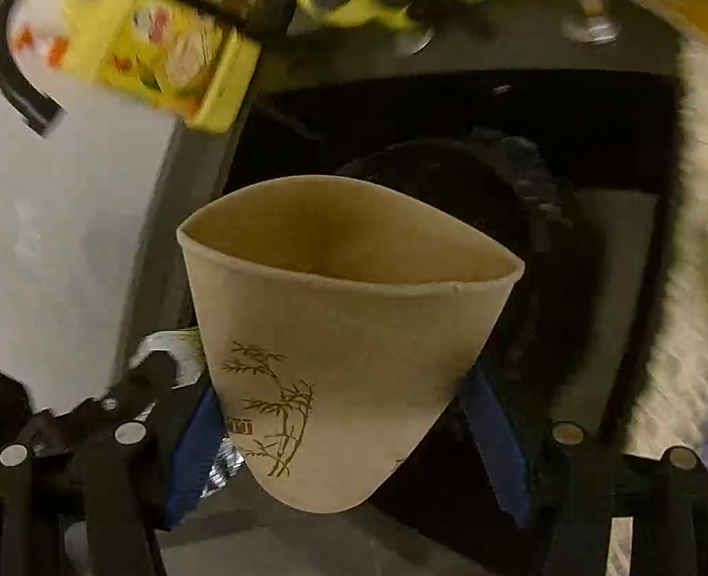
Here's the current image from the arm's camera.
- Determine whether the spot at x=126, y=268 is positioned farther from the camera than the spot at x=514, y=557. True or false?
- True.
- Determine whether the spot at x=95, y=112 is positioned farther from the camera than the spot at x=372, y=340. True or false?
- True.
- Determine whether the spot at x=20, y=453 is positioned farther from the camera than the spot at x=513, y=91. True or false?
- False.
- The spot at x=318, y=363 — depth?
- 3.3 inches.
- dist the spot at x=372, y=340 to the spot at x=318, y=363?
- 0.5 inches.
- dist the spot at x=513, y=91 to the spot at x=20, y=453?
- 11.8 inches.
